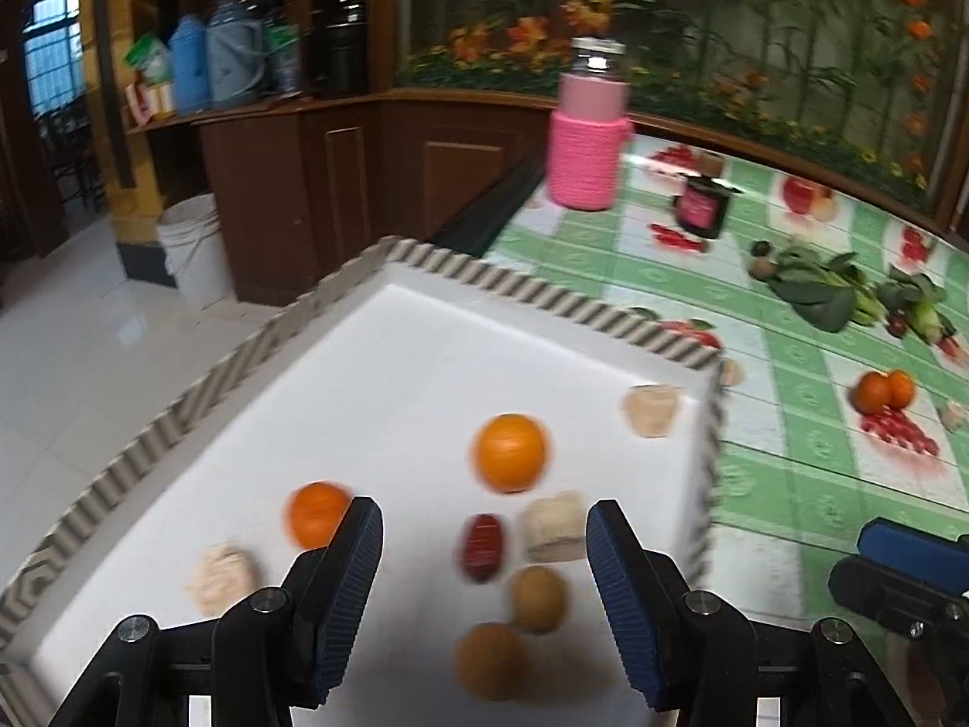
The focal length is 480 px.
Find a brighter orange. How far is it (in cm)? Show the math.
Location: (511, 445)
Endpoints: (510, 413), (510, 492)
Span in pixels = 492 − 413 = 79 px
Actual span ≈ 3.4 cm
Distance = focal length × actual span / span in pixels = 480 × 3.4 / 79 = 20.7 cm
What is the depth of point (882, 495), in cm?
22.2
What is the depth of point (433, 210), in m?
1.402
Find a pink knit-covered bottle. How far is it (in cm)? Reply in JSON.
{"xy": [589, 127], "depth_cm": 40.7}
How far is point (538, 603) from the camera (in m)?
0.157
